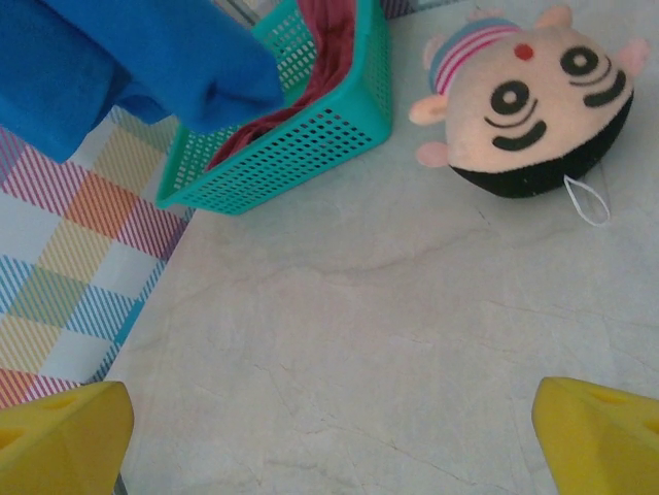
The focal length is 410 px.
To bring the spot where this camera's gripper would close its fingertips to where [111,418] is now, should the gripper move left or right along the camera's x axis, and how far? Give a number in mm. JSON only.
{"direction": "left", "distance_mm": 47}

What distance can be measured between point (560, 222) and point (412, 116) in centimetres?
14.4

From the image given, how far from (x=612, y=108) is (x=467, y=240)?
13.0cm

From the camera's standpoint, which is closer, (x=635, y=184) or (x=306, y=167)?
(x=635, y=184)

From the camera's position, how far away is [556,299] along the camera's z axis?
26.7cm

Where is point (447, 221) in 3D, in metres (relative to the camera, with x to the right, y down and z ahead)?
(0.106, -0.024, 0.351)

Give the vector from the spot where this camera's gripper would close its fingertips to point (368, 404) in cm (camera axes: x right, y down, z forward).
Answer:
(3.4, 9.1, 23.4)

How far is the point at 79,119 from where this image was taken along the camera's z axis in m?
0.247

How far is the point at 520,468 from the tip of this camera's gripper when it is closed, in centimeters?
21.2

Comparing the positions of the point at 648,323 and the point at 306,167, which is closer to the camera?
the point at 648,323

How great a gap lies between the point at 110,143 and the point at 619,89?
68.9 cm

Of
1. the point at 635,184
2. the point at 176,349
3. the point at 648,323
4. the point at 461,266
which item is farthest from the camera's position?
the point at 176,349

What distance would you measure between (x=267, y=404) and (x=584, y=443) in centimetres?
36.2

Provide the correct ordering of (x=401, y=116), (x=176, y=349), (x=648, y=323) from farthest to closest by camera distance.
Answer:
(x=176, y=349) → (x=401, y=116) → (x=648, y=323)

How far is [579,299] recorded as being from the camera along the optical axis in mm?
257

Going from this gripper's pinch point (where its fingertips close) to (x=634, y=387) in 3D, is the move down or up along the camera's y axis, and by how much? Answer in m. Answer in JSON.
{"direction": "down", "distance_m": 0.041}

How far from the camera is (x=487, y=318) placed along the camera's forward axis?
292 millimetres

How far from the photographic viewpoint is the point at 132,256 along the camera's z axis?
73.4 cm

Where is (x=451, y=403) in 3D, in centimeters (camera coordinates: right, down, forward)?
(8.9, 10.9, 28.4)

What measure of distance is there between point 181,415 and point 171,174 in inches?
12.58

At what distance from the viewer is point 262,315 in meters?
0.466

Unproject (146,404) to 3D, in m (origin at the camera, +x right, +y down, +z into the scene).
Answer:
(-0.245, 0.214, 0.553)

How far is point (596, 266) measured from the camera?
0.848 ft

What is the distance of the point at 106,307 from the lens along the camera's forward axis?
2.388ft

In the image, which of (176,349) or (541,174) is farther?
(176,349)

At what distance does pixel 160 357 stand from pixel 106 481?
1.787 feet

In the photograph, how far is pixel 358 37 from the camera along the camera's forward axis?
1.199 ft
